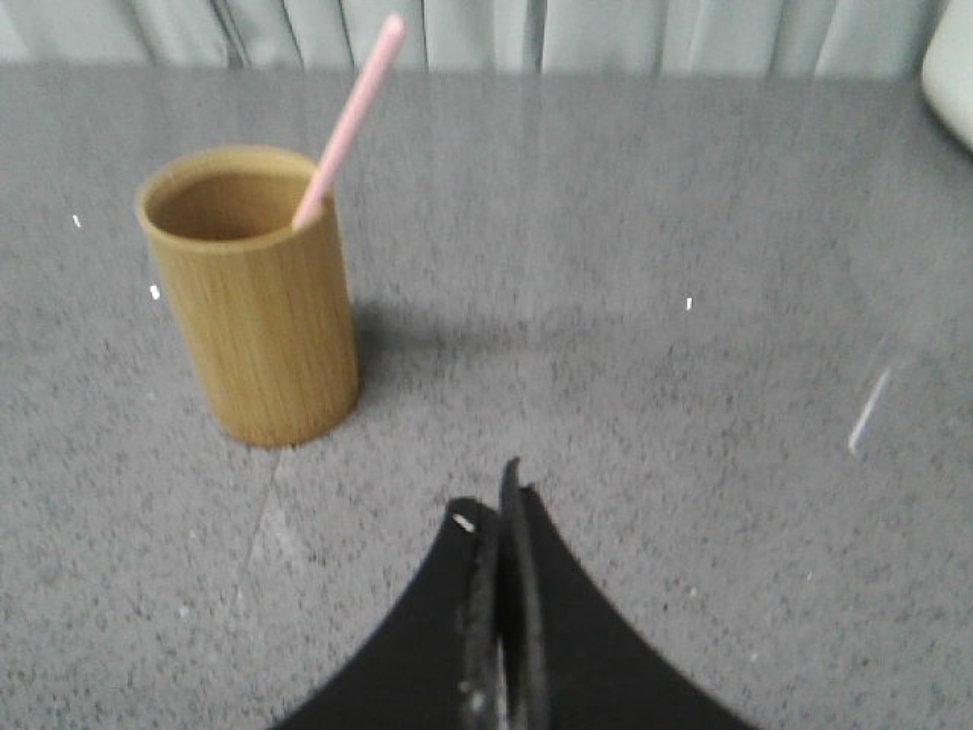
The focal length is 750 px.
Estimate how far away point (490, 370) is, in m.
0.428
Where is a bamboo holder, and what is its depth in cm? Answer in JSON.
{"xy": [254, 285], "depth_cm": 31.3}
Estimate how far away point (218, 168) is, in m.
0.353
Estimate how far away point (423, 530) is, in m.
0.354
